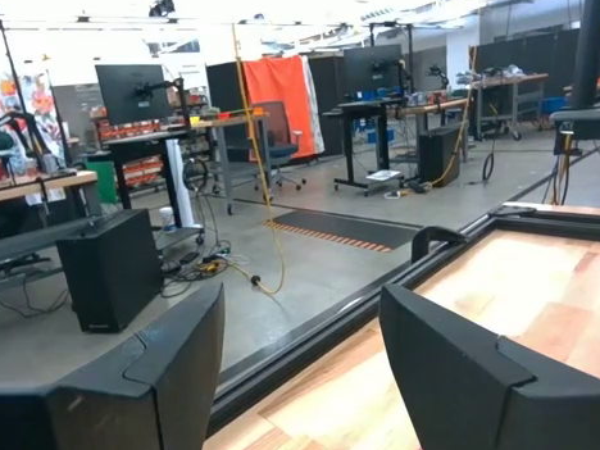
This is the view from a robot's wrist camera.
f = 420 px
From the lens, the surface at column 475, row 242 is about 65.3 cm away.
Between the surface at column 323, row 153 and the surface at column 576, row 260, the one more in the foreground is the surface at column 576, row 260.
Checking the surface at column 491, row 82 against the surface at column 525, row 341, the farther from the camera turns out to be the surface at column 491, row 82.
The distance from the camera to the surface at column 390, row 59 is 359.8 cm.
